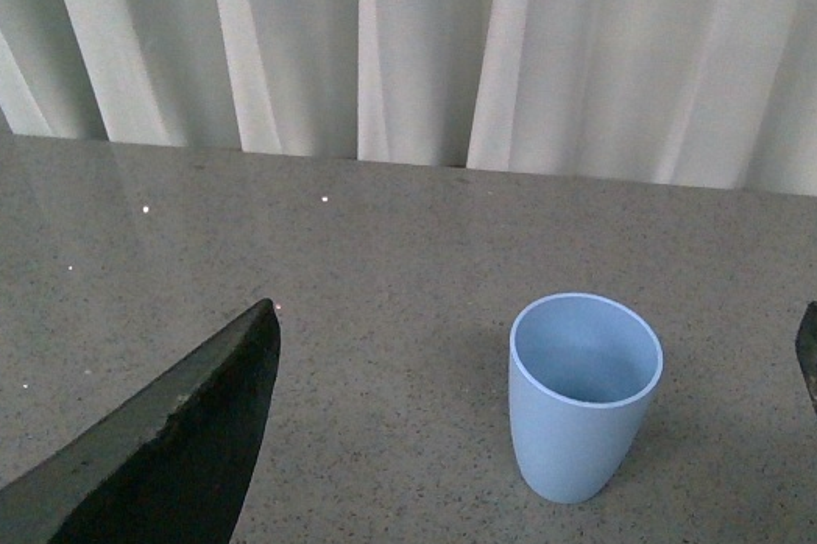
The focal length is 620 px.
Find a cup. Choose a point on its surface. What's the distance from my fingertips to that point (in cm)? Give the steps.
Where the fingertips would meet: pixel (529, 324), depth ≈ 10.2 cm
Cup: pixel (585, 354), depth ≈ 37.1 cm
Ahead = object depth - fingertip depth = 37.1 - 10.2 = 26.9 cm
Right of the fingertips ≈ 5.7 cm
Down from the fingertips ≈ 7.5 cm
Distance = sqrt(ahead^2 + right^2 + down^2) = sqrt(26.9^2 + 5.7^2 + 7.5^2) = 28.5 cm
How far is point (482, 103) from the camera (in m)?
0.624
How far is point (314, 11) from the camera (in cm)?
61.1
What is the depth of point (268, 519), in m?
0.340
